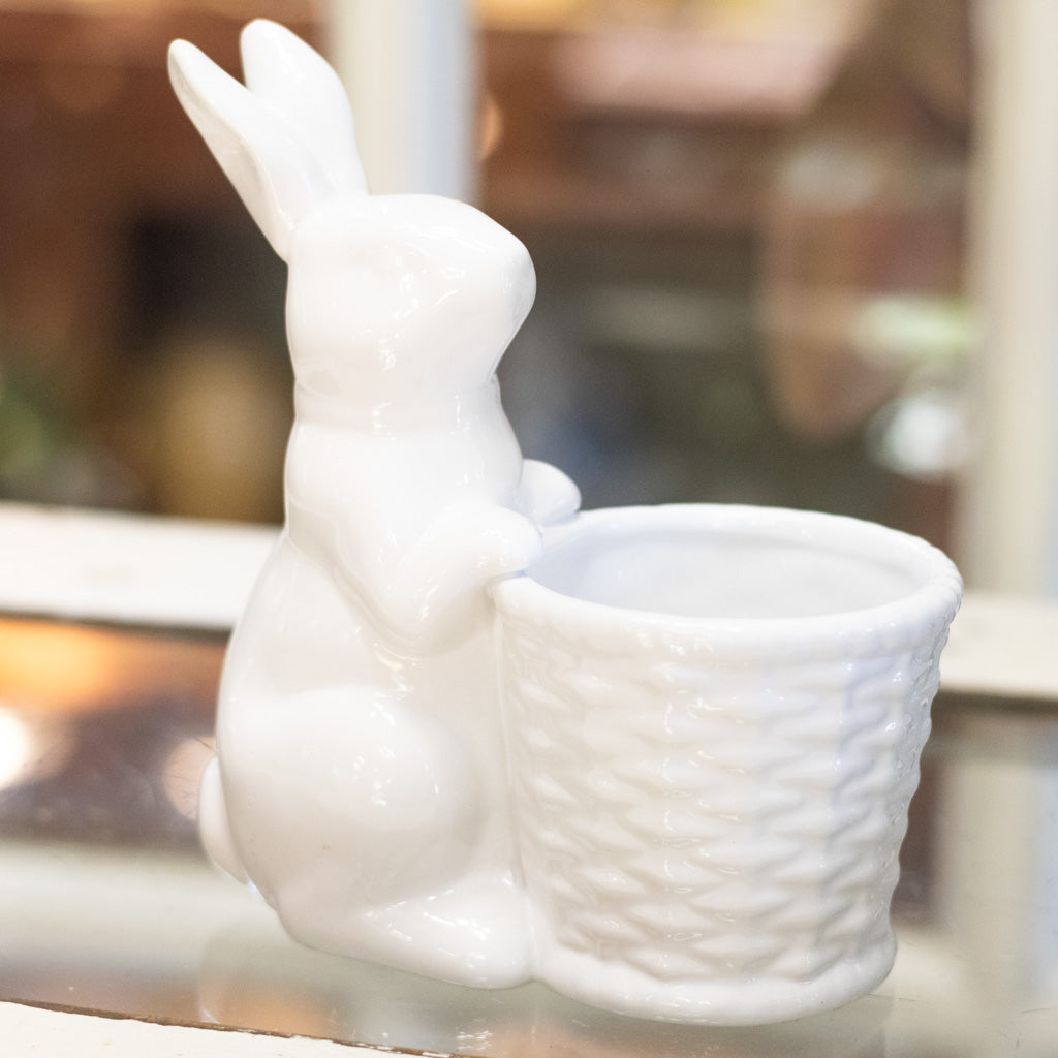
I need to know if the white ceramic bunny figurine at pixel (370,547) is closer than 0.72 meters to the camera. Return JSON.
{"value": true}
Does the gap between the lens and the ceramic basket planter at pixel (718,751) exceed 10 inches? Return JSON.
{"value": true}
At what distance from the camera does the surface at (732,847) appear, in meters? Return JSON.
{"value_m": 0.46}
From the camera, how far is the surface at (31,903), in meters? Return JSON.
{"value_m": 0.51}
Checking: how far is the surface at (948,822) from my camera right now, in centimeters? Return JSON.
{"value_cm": 57}
